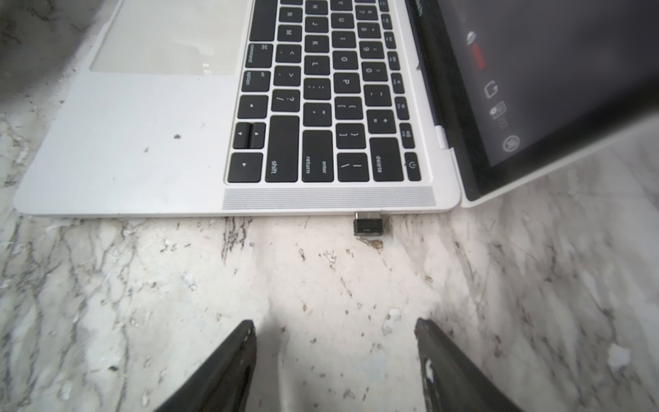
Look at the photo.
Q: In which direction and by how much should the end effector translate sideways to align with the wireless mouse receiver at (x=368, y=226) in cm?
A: right: 1.7cm
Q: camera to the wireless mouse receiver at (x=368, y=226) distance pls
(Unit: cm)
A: 11.1cm
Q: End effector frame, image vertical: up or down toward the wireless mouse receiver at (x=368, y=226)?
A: up
